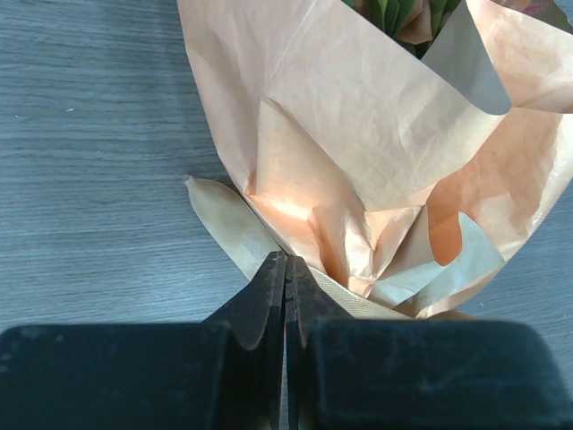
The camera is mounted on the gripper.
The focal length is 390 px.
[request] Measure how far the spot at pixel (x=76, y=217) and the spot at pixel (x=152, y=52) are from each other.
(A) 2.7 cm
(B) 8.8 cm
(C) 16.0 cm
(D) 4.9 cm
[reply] B
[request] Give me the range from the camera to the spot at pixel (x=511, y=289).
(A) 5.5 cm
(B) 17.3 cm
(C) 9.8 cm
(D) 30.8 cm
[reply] D
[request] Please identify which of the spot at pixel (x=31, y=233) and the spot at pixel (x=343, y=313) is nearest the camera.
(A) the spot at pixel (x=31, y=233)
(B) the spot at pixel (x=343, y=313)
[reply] B
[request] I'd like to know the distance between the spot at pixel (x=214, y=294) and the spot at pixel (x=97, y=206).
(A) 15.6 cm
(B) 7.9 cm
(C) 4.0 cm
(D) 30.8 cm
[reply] B
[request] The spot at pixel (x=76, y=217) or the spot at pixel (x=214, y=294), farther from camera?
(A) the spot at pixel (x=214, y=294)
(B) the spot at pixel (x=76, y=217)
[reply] A
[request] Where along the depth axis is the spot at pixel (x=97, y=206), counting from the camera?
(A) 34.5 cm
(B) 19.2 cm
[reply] B
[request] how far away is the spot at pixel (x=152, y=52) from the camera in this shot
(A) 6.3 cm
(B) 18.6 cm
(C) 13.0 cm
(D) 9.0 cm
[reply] B
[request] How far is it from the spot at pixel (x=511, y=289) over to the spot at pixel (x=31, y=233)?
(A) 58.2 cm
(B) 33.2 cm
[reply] B
